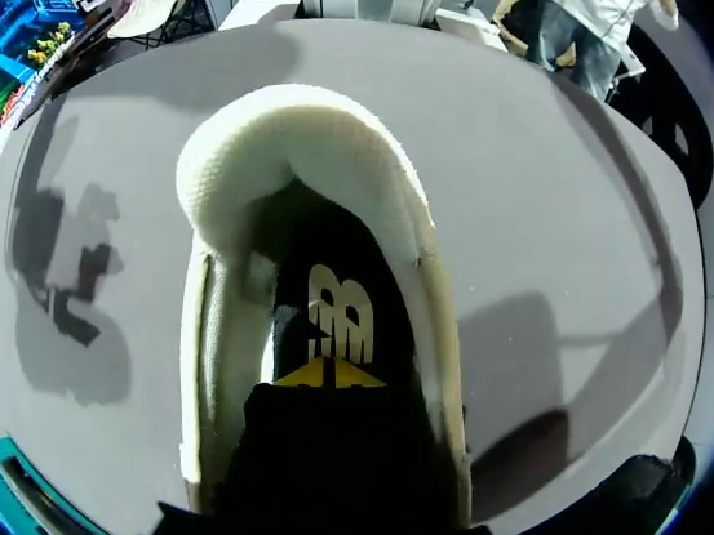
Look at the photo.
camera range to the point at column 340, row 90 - 178 mm
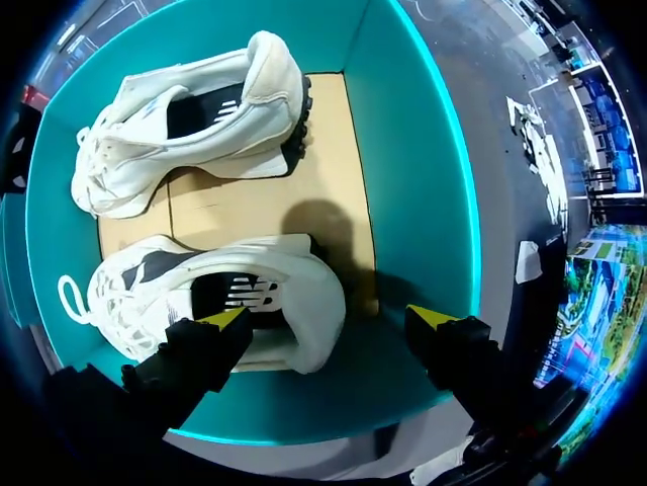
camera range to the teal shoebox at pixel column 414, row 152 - 116 mm
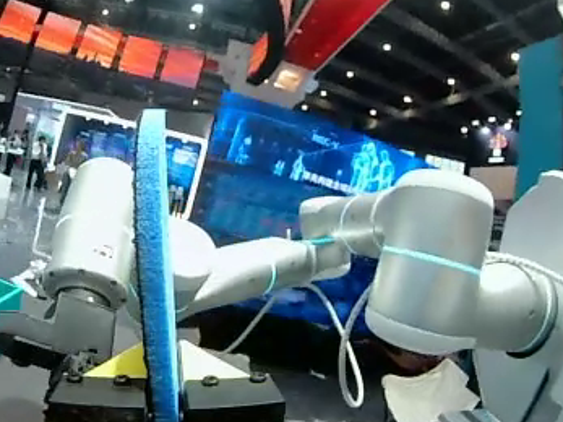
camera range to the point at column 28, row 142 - 5095 mm
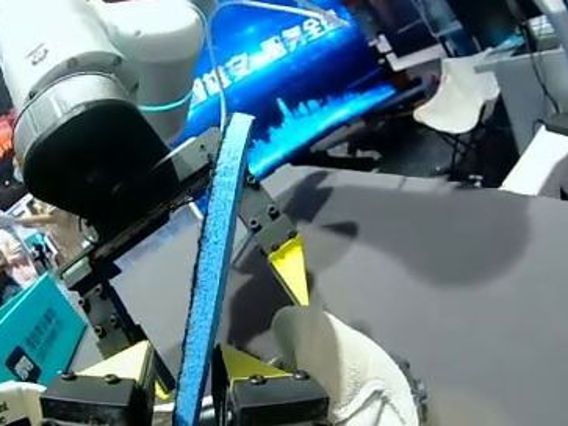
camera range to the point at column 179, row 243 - 786 mm
